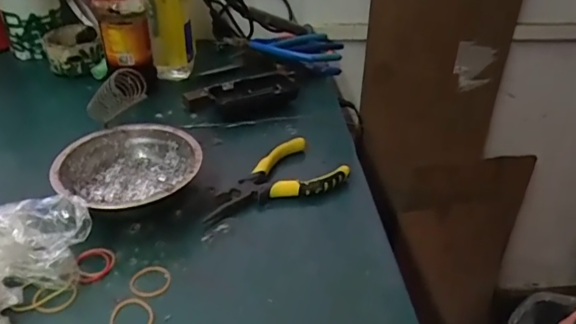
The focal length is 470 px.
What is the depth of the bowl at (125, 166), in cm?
43.0
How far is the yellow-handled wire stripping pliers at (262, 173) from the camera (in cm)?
45.0
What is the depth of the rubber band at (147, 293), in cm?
35.9
